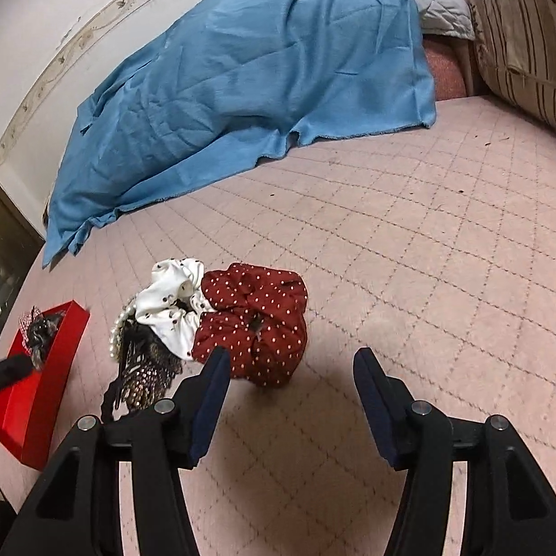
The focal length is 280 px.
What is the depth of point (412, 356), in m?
0.153
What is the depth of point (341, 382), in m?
0.161
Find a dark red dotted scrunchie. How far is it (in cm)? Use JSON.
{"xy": [259, 303], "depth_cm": 17.7}
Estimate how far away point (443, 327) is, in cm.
15.6
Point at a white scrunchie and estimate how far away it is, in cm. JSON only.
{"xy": [174, 279], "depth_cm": 19.6}
